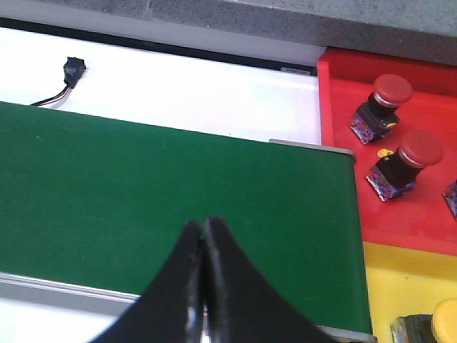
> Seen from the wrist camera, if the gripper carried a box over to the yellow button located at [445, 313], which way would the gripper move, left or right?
right
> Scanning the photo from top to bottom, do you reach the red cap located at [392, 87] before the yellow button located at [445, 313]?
yes
